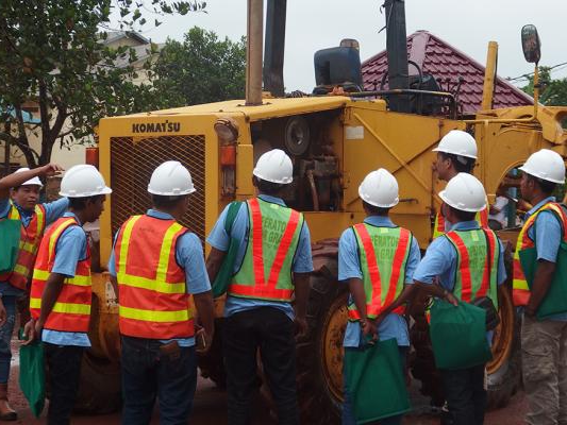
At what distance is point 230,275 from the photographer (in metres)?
5.42

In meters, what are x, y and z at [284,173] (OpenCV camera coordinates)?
(0.01, -0.23, 5.58)

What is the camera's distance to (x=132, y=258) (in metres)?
5.02

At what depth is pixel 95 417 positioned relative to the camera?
285 inches

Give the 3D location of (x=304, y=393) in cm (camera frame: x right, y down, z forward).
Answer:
(14, 118, 614)

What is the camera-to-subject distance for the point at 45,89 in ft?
37.9

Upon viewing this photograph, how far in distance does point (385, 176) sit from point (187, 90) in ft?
115

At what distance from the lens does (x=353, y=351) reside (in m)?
5.40

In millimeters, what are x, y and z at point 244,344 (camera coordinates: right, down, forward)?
(-226, 760, 5440)

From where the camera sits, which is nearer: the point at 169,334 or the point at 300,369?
the point at 169,334

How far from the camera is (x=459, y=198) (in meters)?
5.44

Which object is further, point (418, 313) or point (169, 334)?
point (418, 313)

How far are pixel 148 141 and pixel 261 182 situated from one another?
1.47m

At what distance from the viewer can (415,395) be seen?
311 inches

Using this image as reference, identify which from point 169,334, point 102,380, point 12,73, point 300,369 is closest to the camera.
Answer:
point 169,334

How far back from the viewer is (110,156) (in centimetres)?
685

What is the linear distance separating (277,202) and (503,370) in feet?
9.40

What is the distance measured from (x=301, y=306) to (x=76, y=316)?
4.33 ft

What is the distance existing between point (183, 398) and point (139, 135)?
93.3 inches

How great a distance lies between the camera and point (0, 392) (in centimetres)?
699

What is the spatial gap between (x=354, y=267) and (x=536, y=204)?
4.63ft

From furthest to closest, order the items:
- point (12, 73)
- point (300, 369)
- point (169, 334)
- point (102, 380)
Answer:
point (12, 73), point (102, 380), point (300, 369), point (169, 334)
